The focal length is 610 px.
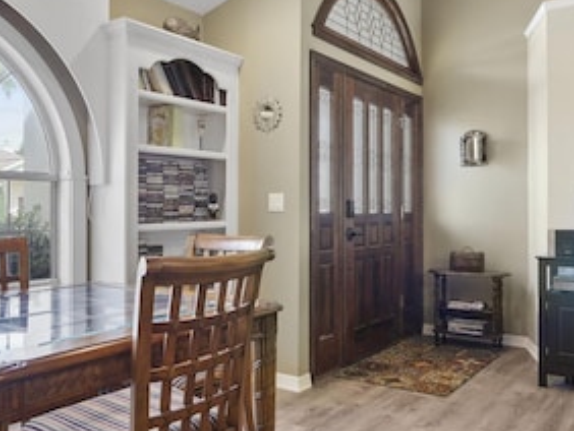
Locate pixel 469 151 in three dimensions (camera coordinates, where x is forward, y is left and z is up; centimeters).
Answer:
(503, -152, 54)

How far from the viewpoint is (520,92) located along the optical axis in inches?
191

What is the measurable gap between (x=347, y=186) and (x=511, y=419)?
1812 millimetres

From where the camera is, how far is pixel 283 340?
383 centimetres

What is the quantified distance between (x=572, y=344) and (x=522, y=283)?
3.90ft

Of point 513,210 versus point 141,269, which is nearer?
point 141,269

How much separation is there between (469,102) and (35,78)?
11.5 feet

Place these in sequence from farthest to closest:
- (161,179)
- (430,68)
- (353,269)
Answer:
(430,68)
(353,269)
(161,179)

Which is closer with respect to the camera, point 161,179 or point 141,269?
point 141,269

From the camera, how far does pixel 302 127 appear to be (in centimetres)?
375

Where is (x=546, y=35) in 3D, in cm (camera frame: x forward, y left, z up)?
(416, -181, 126)

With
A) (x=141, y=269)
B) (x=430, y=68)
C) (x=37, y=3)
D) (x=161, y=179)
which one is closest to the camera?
(x=141, y=269)

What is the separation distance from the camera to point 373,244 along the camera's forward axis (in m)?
4.59

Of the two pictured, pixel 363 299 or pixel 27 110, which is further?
pixel 363 299

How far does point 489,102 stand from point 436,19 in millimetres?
910

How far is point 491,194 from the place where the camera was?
501 cm

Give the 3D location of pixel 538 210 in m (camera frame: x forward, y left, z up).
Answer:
(4.47, -1.86, 0.04)

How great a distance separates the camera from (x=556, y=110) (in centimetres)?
413

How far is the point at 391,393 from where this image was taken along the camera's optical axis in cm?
368

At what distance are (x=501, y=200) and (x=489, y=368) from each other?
145 cm

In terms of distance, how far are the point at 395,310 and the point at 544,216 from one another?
1366 mm

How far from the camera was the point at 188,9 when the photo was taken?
3.93 metres

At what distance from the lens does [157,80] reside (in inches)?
134
